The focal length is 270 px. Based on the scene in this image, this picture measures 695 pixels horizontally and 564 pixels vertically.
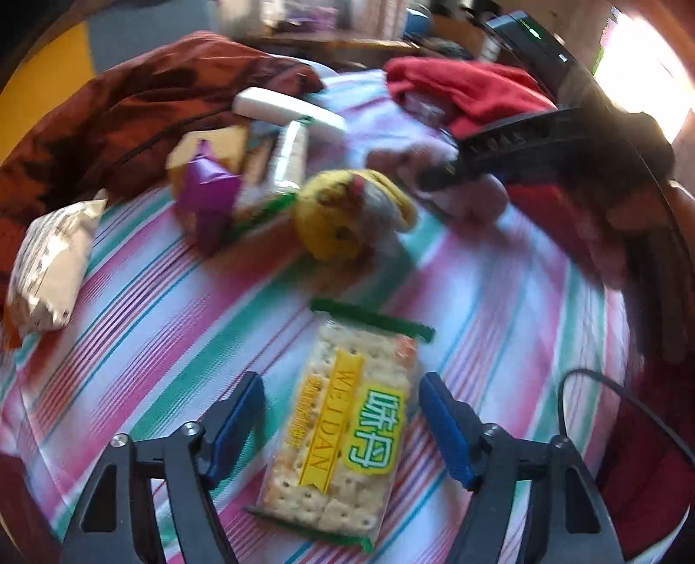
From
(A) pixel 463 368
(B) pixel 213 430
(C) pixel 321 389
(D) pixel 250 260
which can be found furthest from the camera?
(D) pixel 250 260

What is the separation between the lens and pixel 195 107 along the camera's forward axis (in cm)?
18.4

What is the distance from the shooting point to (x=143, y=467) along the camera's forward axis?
0.055m

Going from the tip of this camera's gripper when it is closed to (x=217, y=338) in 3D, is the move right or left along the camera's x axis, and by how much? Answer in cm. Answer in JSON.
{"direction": "left", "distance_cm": 6.5}

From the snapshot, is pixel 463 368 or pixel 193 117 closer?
pixel 463 368

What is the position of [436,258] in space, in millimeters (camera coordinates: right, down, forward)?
(62, -28, 165)

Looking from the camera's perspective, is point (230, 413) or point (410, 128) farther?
point (410, 128)

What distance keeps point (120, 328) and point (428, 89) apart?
389 millimetres

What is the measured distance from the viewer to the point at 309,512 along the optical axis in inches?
3.31

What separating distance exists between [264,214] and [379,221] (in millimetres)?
65

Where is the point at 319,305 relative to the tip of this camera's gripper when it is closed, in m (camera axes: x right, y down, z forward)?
(-0.012, -0.033, 0.013)

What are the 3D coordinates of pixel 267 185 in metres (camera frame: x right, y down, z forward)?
(-0.043, -0.067, 0.139)

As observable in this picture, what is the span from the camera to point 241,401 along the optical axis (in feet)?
0.297

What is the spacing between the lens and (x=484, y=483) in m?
0.050

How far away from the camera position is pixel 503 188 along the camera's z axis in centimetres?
16.2

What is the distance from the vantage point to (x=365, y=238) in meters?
0.132

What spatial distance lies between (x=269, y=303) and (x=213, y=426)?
0.078 m

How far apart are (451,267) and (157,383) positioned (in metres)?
0.189

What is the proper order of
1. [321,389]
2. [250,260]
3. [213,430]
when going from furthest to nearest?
1. [250,260]
2. [321,389]
3. [213,430]

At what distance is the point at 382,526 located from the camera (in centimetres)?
9.1

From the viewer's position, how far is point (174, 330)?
0.128 meters

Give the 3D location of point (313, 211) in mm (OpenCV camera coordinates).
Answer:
(-14, -43, 122)

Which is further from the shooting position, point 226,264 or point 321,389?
point 226,264

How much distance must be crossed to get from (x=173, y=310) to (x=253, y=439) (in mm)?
85

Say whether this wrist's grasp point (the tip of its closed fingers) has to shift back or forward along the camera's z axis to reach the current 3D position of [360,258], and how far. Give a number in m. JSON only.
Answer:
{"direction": "forward", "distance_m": 0.030}

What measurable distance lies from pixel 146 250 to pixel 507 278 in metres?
0.257

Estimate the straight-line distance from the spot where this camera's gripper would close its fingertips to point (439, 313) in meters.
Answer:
0.065
